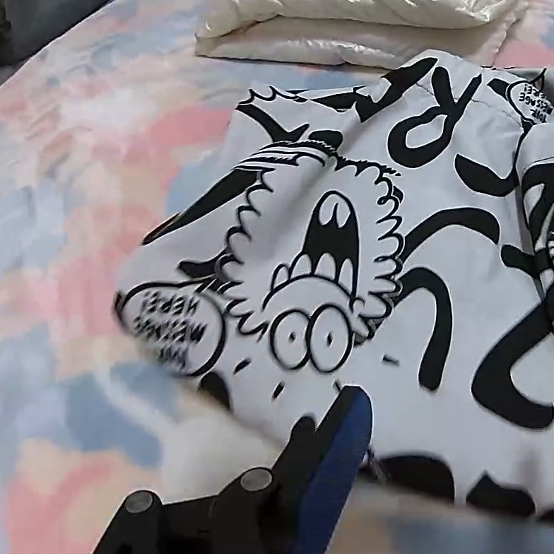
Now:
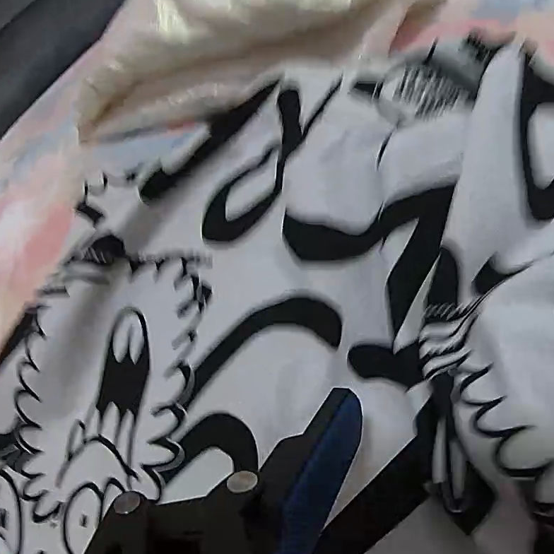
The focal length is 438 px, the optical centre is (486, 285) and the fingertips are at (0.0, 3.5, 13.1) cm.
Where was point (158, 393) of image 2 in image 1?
[377, 248]
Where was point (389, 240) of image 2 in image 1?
[530, 189]
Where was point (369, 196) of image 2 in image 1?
[513, 160]
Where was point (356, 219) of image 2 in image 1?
[505, 171]
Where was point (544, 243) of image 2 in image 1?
out of view
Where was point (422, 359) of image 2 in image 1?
[551, 257]
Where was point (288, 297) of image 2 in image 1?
[467, 206]
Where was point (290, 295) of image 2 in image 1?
[468, 206]
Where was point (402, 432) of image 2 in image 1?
[535, 296]
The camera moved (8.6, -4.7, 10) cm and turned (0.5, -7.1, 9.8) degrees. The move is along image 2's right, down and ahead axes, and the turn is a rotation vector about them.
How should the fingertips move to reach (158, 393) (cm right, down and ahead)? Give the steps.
Match in image 1: (377, 248)
Lens distortion: too large to triangulate
Depth by eye ≈ 12.3 cm
Right of the camera ≈ -12.0 cm
Down from the camera ≈ 4.0 cm
From the fingertips = (right, down, depth) − fingertips = (-12.0, 4.0, 12.3) − (0.0, 3.5, 13.1) = (-12.0, 0.5, -0.8) cm
Is that point where the fingertips would close? no
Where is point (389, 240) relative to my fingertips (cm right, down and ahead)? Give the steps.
Match in image 1: (530, 189)
Lens distortion: small
Corrected for the turn = (530, 189) rotated by (-0.5, 7.1, -9.8) degrees = (568, 180)
Disparity in x = 568 − 389 = 179 px
Pixels from centre = 568 − 486 = 82 px
Depth = (focal length × move right − pixels from centre × move ahead) / disparity = (438 × 8.6 − 82 × 10) / 179 = (3766.8 − 820) / 179 = 2946.8 / 179 = 16.5 cm
Right of the camera = (x − centre x) × depth / focal length = (389 − 486) × 16.5 / 438 = -3.7 cm
Down from the camera = (y − centre y) × depth / focal length = (240 − 285) × 16.5 / 438 = -1.7 cm
From the fingertips = (right, down, depth) − fingertips = (-3.7, -1.7, 16.5) − (0.0, 3.5, 13.1) = (-3.7, -5.2, 3.4) cm
Is that point where the fingertips would close? no
